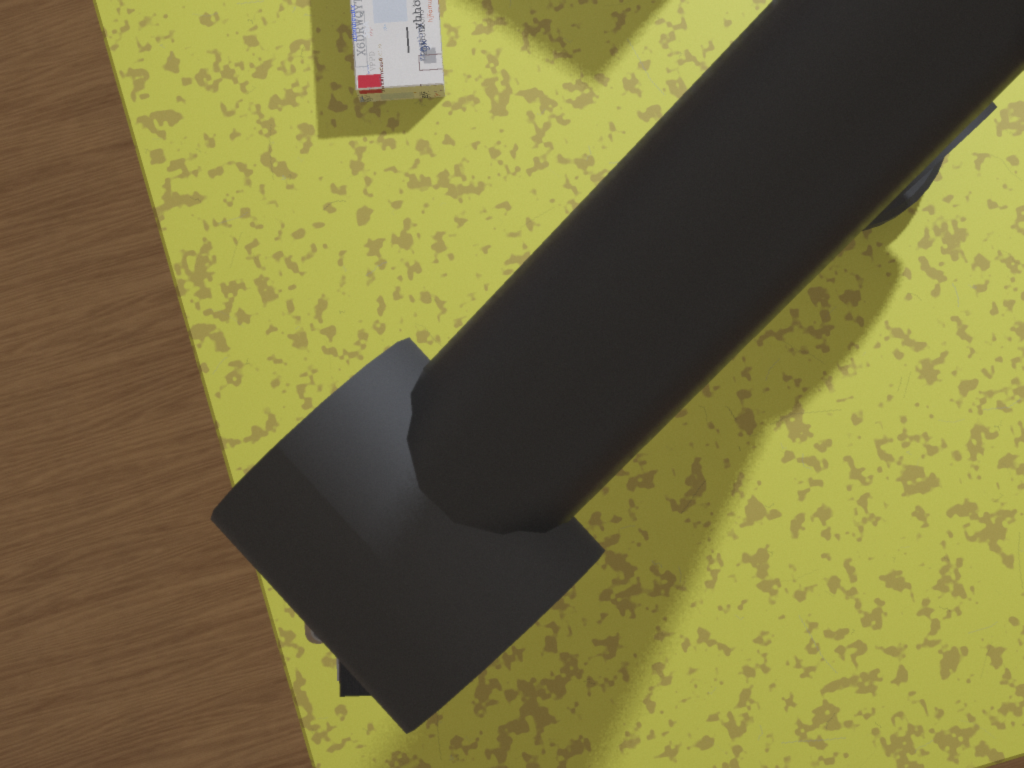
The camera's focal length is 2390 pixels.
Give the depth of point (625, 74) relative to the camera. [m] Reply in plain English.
Maybe 1.34 metres.
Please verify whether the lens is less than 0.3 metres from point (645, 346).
no
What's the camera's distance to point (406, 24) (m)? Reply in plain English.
Depth: 1.30 metres.
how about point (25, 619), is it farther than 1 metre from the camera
yes
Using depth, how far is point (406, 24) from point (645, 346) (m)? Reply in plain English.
roughly 0.65 metres
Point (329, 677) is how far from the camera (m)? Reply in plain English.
Approximately 1.32 metres.
